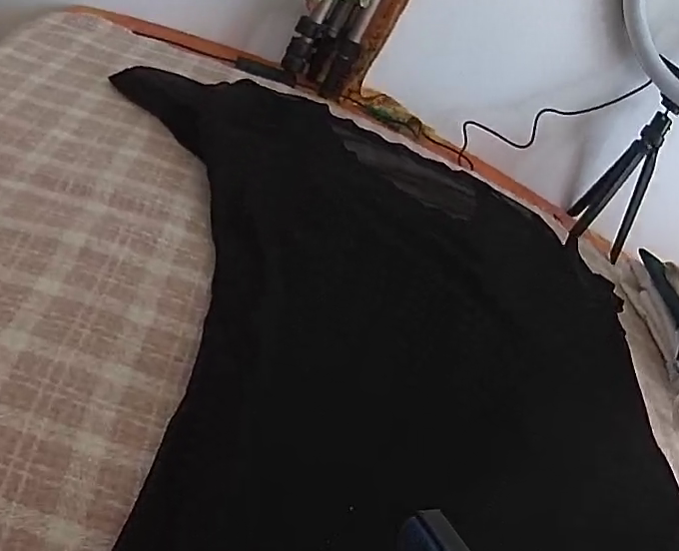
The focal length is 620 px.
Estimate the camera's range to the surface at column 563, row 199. ~815 mm
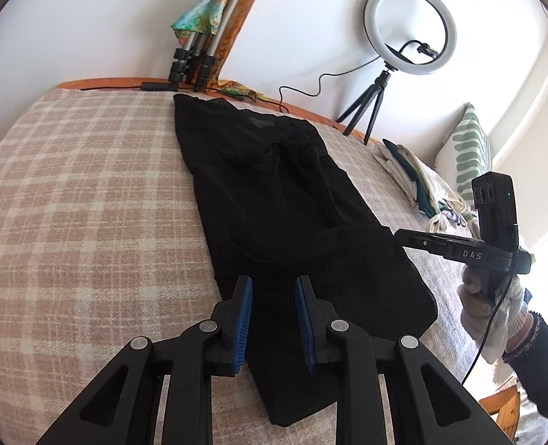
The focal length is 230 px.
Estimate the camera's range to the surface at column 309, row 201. ~242 mm
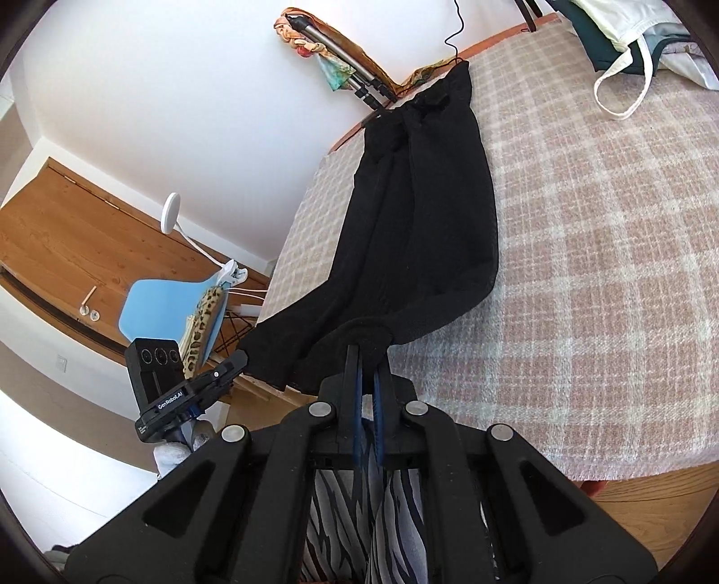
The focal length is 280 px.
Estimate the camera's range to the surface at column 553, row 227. ~164 mm
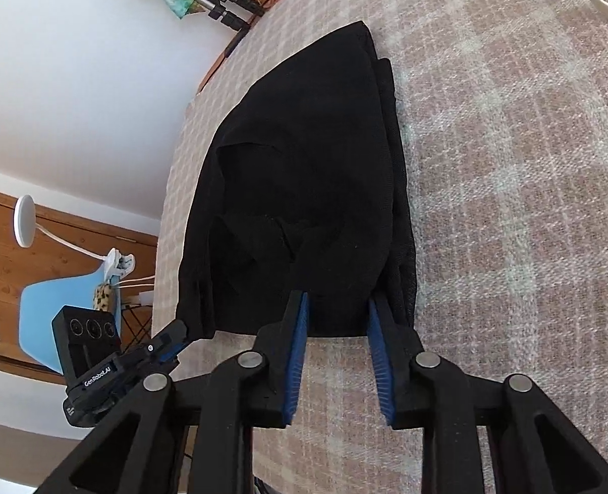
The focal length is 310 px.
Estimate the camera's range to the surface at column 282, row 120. ~176 mm
